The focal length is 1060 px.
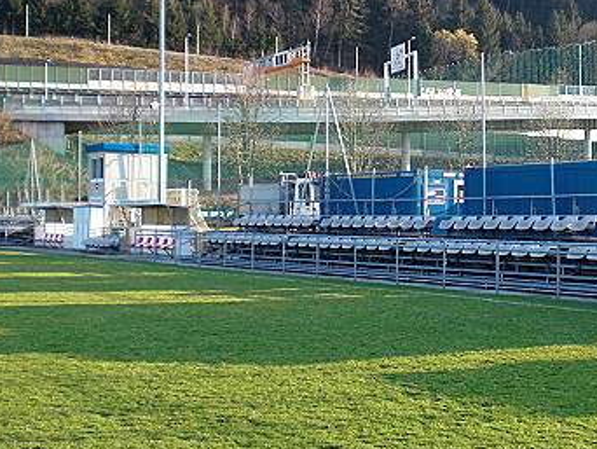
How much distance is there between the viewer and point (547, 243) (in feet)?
79.3

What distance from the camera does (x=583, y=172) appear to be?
28994mm

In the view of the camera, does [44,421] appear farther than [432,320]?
No

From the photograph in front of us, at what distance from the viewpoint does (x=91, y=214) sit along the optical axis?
153 ft

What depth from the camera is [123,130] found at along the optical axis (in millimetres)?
80125

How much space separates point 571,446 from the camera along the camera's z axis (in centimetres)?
822

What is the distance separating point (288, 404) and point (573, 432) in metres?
2.73

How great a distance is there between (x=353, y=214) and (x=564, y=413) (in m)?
31.1

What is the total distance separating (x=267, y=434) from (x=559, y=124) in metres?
51.6

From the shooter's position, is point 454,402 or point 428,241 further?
point 428,241

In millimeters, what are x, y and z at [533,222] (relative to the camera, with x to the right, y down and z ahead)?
(6480, -41, 28832)

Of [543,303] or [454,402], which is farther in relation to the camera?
[543,303]

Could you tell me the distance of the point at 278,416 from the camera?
9485 mm

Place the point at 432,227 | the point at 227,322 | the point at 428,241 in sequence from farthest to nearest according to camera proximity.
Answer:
the point at 432,227
the point at 428,241
the point at 227,322

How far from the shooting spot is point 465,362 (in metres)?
12.7

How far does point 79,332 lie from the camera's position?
51.8 feet

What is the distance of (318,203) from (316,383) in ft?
101

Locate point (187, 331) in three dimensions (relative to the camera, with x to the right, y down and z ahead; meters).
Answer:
(-1.66, 1.60, 16.18)

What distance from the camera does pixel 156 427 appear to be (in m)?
9.06

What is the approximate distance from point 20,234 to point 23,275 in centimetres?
2657

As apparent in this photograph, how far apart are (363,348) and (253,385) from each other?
3.23 metres

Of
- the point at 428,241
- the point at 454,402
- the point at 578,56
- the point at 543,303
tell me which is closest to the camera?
the point at 454,402

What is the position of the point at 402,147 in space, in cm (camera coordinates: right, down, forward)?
(679, -502, 6873)
